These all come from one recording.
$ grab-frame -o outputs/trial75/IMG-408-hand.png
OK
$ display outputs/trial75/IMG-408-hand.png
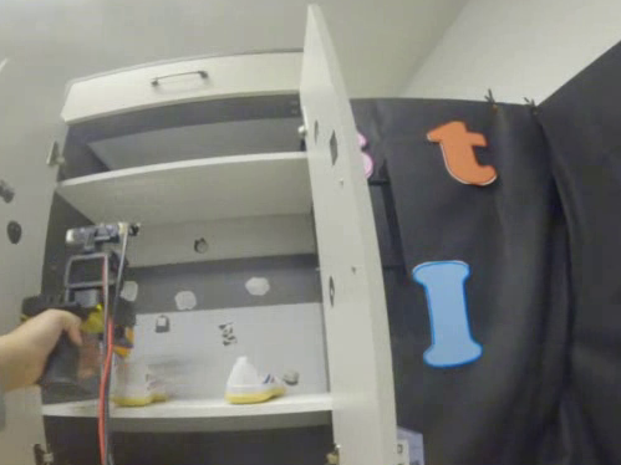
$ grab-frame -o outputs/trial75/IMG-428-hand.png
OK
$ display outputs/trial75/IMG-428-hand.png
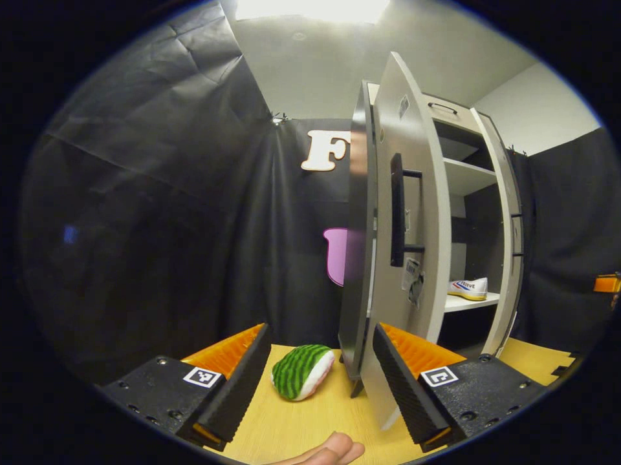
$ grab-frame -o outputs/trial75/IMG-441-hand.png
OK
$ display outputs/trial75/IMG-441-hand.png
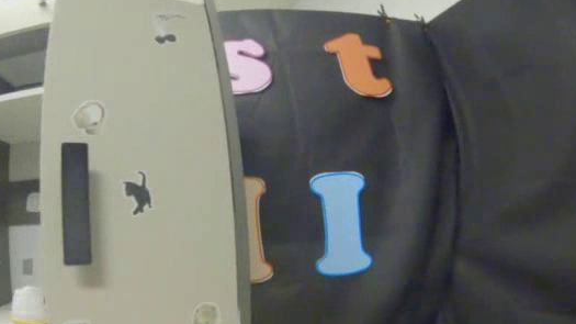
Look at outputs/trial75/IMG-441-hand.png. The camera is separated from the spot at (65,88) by 35.8cm.
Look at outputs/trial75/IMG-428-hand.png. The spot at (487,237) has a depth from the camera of 52.5cm.
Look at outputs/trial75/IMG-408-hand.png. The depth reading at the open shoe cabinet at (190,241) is 81.8cm.
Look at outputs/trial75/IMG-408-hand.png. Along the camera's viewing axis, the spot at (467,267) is 102.9cm out.
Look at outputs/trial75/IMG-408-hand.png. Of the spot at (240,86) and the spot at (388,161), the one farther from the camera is the spot at (388,161).
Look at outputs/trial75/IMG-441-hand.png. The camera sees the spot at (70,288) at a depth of 29.8cm.
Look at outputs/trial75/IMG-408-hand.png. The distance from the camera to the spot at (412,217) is 108.8cm.
